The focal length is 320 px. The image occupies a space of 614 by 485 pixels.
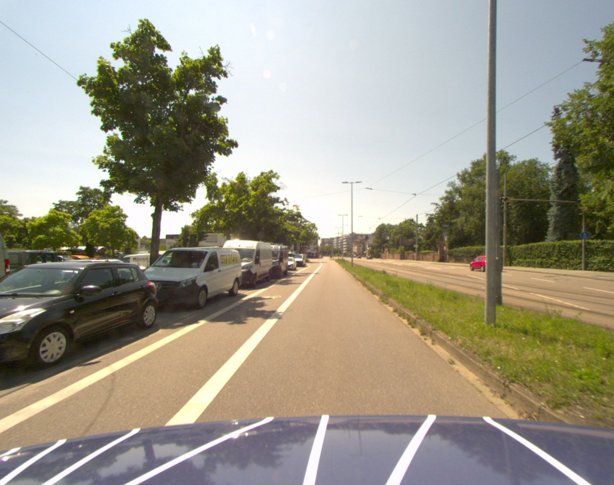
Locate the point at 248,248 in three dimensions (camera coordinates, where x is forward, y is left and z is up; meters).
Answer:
(16.79, 2.98, -0.36)

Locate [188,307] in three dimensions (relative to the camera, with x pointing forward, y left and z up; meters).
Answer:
(9.18, 3.36, -1.87)

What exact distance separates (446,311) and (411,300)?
1.63 m

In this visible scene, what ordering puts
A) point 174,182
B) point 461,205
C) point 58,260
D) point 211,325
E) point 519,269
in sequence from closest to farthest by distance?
point 211,325 → point 174,182 → point 58,260 → point 519,269 → point 461,205

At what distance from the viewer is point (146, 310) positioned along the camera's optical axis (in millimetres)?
7175

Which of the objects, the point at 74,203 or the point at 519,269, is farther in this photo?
the point at 74,203

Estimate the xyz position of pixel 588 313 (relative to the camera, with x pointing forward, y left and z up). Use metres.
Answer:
(8.33, -7.97, -2.01)

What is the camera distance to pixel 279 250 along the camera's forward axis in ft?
77.5

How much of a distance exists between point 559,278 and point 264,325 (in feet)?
70.8

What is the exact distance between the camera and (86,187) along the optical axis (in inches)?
2205

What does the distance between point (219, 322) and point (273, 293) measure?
19.6ft

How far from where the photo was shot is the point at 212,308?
10.5m

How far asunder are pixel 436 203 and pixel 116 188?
174 feet

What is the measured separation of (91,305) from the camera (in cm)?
532

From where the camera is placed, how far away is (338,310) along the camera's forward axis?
9441mm

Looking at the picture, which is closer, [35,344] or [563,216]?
[35,344]

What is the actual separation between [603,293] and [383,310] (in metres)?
11.2

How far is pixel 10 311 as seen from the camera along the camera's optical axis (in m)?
4.81

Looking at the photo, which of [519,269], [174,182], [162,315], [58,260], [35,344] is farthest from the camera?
[519,269]

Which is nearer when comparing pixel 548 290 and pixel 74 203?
pixel 548 290

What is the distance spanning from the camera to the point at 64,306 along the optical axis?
512 cm

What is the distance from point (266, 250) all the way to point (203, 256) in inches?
325

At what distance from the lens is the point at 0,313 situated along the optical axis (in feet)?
15.2
